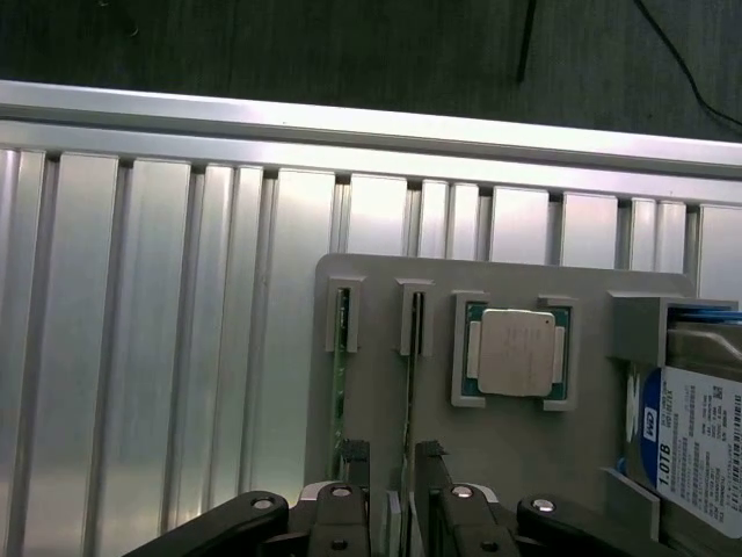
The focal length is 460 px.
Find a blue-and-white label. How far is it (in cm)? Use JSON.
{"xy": [691, 411], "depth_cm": 19.3}
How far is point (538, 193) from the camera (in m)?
0.26
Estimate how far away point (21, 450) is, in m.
0.24
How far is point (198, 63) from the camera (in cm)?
108.3
